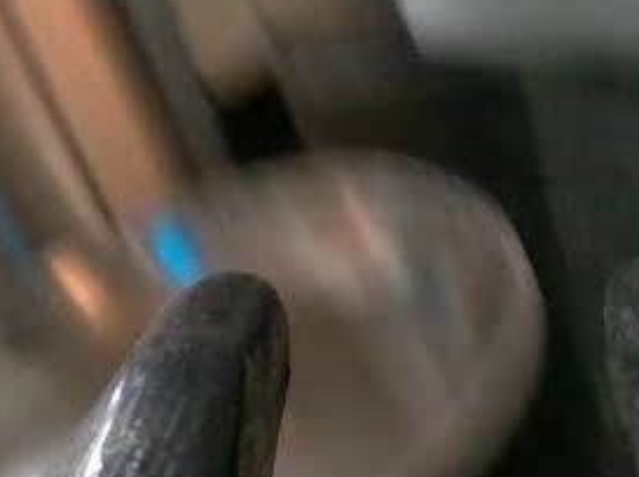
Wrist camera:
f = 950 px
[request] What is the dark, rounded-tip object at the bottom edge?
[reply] It looks like one of the gripper's fingers.
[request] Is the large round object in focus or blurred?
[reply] The large round object is blurred.
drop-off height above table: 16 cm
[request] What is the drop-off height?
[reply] The drop-off height is 16 cm above the table.
[request] Where along the depth axis is pixel (104,213), counting from the camera? Answer in mm.
[reply] 319 millimeters
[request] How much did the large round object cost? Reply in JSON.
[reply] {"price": null, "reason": "can't tell from the photo"}
